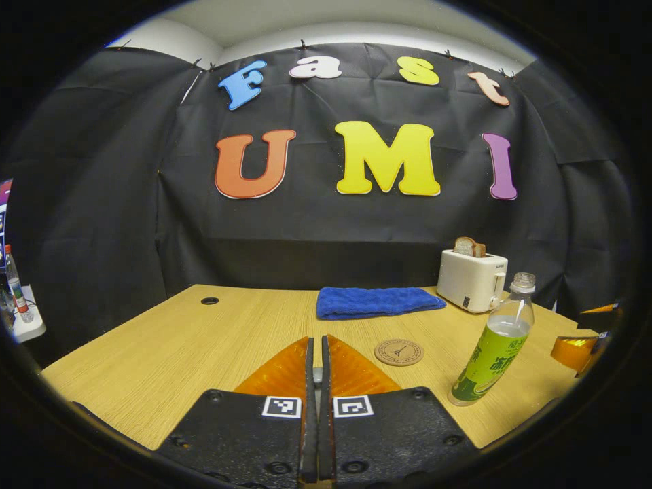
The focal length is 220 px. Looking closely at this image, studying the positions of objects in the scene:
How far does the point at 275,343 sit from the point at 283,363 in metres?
0.295

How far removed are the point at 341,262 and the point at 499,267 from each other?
450 millimetres

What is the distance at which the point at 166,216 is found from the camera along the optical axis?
0.680 metres

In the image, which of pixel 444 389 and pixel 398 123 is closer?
pixel 444 389

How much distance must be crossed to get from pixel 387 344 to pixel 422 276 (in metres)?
0.360

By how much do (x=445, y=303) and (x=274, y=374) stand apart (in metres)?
0.538

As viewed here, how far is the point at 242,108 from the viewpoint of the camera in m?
0.691

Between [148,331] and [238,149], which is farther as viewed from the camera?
[238,149]

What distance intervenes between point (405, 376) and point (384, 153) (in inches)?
26.48

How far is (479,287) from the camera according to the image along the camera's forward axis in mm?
413

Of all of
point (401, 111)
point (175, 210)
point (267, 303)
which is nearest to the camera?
point (267, 303)

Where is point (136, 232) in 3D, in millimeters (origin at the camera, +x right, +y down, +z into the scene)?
(-698, -57, 577)

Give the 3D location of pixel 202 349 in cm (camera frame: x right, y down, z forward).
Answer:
(-22.1, 21.5, 30.3)

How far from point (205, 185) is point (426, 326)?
0.847 meters

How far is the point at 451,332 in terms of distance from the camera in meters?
0.369

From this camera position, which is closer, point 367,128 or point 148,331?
point 148,331

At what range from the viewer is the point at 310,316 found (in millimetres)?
485

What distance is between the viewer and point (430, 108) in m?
0.602

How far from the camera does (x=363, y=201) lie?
2.095 ft

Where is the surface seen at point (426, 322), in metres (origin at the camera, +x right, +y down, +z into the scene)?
(0.231, 0.200, 0.428)

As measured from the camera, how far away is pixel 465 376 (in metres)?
0.171

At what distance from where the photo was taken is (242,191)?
67.3cm

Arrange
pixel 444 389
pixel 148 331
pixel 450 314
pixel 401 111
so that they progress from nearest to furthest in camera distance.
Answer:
pixel 444 389 < pixel 148 331 < pixel 450 314 < pixel 401 111
